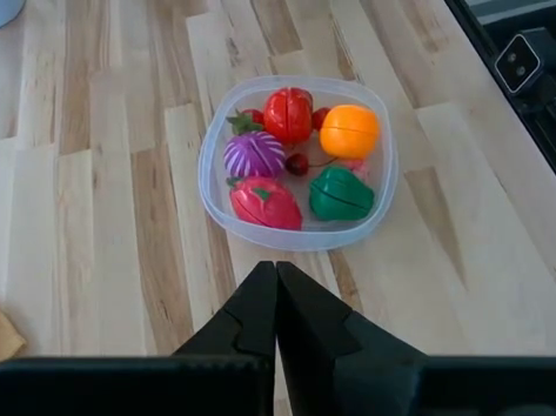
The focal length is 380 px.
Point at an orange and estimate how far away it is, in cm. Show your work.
Location: (349, 134)
Edges: (321, 129), (379, 133)
Apparent span = sqrt((379 - 321)^2 + (133 - 129)^2) = 58 px
Real span ≈ 5.1 cm
Depth = focal length * real span / apparent span = 380 * 5.1 / 58 = 33.4 cm
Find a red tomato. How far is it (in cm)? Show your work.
Location: (288, 107)
Edges: (287, 88), (287, 143)
Apparent span = 143 - 88 = 55 px
Real span ≈ 5.2 cm
Depth = focal length * real span / apparent span = 380 * 5.2 / 55 = 35.9 cm
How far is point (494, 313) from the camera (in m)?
0.312
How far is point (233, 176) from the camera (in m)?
0.360
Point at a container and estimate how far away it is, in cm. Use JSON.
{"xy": [326, 235], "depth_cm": 33.5}
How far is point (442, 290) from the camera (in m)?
0.323
